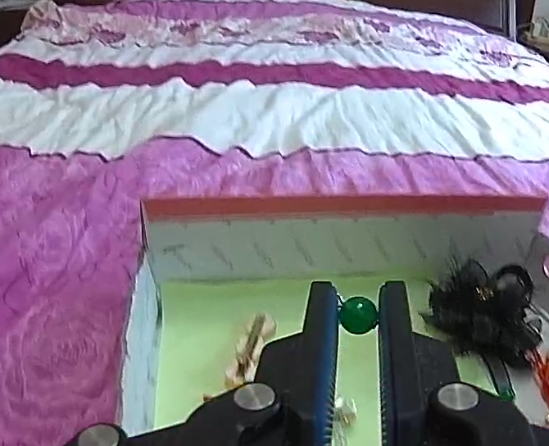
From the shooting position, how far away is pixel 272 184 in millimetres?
482

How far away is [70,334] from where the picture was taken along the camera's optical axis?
293 millimetres

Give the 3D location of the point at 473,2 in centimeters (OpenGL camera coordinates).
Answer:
(77.1, 87.4, -174.3)

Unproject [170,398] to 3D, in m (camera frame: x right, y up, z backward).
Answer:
(-0.060, -0.097, -0.265)

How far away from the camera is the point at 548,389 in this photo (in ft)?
0.844

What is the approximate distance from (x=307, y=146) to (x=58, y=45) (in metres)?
0.786

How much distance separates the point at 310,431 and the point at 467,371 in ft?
0.792

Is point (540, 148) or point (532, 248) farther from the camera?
point (540, 148)

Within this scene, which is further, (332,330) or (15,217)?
(15,217)

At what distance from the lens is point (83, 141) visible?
565 millimetres

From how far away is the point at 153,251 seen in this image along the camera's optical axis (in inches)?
12.11

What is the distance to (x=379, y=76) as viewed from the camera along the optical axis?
92.6cm

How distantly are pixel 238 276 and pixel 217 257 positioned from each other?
22mm

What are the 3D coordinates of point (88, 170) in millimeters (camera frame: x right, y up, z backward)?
(-194, 51, -495)

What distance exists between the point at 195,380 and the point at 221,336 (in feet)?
0.127

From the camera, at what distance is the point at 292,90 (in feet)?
2.504

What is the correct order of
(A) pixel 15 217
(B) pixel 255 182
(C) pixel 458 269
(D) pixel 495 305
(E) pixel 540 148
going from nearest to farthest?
(D) pixel 495 305 < (C) pixel 458 269 < (A) pixel 15 217 < (B) pixel 255 182 < (E) pixel 540 148

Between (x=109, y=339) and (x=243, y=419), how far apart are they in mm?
246

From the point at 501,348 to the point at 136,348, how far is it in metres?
0.214

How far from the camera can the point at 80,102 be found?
0.689 meters

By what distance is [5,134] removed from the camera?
570 mm

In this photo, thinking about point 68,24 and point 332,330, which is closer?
point 332,330

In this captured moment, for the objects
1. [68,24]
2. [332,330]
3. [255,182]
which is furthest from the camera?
[68,24]
